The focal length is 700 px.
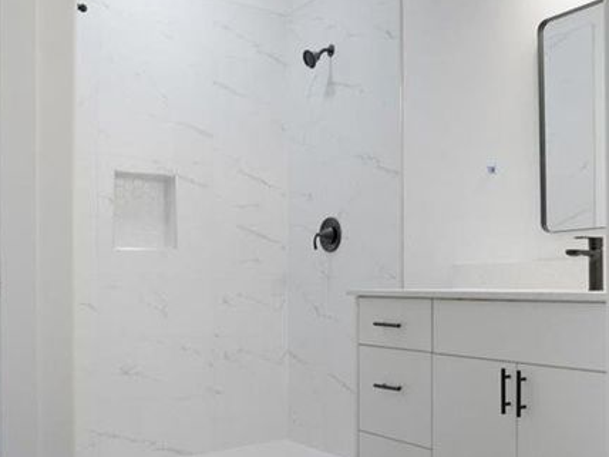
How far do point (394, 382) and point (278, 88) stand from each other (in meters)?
2.12

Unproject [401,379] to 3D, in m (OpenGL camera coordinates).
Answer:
(0.32, -0.49, -2.26)

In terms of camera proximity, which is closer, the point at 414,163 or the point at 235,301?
the point at 414,163

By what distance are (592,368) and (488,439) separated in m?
0.40

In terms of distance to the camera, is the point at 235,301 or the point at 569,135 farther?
the point at 235,301

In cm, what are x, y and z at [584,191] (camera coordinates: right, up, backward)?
(93, 12, -234)

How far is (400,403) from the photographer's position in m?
2.26

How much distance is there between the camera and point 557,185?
7.99 feet

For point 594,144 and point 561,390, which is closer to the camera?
point 561,390

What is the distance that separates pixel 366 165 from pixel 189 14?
121 centimetres

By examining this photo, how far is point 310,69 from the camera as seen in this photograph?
378cm

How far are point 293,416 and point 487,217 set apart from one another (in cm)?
166

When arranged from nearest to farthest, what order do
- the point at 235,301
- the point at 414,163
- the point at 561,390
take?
the point at 561,390
the point at 414,163
the point at 235,301

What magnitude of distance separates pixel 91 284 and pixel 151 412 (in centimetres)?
69

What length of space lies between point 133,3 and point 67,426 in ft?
7.49

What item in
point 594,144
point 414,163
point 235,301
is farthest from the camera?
point 235,301

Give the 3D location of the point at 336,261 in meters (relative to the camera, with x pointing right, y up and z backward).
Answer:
(0.16, -0.17, -3.51)

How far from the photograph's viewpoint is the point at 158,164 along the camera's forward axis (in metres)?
3.54

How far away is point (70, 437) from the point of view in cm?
191

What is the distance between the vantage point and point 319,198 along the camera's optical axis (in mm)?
3663

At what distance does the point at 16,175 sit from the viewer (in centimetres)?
188

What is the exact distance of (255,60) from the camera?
12.7ft

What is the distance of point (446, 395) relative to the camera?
209 centimetres
